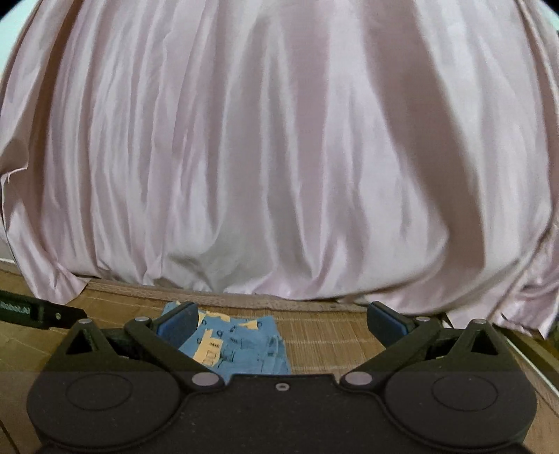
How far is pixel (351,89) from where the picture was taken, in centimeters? 43.0 cm
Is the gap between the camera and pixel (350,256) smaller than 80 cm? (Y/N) Y
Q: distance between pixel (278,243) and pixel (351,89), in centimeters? 34.2 cm
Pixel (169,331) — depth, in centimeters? 9.6 cm
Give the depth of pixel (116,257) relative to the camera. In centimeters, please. 51.0 cm
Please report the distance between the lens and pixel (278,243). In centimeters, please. 51.6 cm
